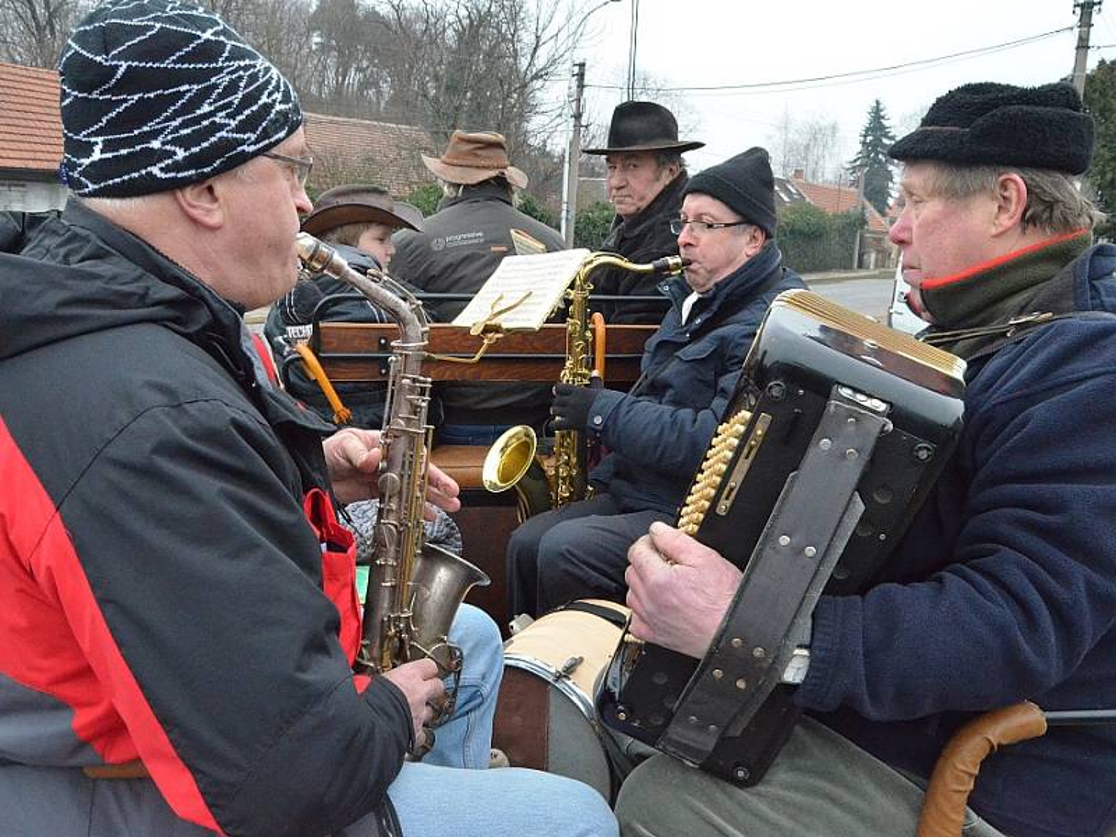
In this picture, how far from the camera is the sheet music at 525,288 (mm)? It's roughly 2613 millimeters from the lens.
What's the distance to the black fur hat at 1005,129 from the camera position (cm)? Around 169.8 centimeters.
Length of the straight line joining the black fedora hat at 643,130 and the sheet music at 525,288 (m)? Around 0.794 meters, point to point.
